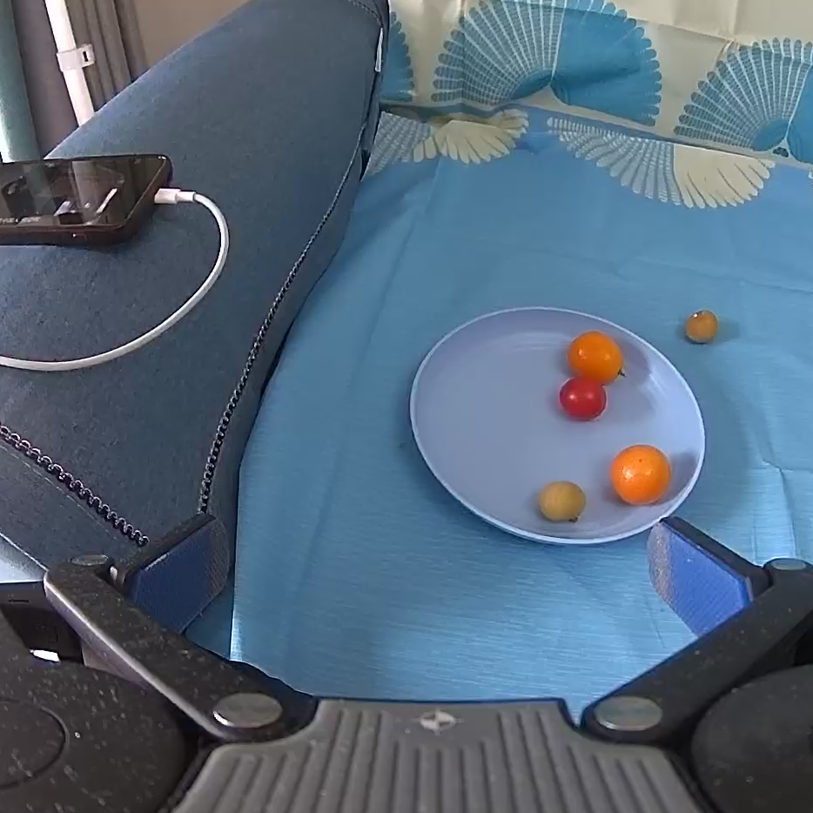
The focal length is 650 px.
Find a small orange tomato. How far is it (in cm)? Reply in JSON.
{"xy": [593, 355], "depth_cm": 43.9}
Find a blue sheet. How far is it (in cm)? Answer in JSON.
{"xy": [371, 587], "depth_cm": 34.3}
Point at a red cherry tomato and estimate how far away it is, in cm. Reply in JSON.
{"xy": [583, 399], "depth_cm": 41.8}
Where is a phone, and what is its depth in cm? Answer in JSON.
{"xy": [61, 198], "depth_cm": 31.0}
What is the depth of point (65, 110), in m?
0.707
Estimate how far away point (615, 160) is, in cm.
65.2
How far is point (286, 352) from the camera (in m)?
0.433
